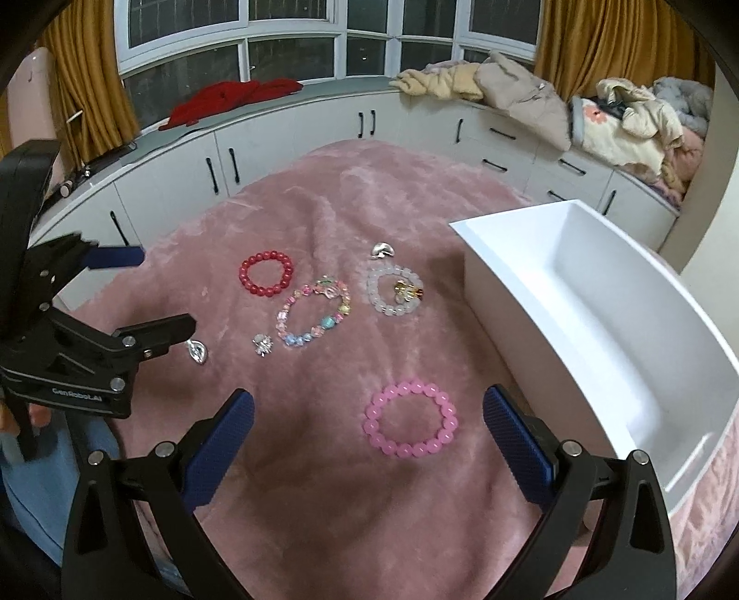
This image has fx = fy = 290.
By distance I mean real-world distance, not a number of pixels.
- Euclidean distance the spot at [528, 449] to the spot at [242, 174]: 104.0 cm
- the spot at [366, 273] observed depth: 30.3 cm
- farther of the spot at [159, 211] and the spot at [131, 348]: The spot at [159, 211]
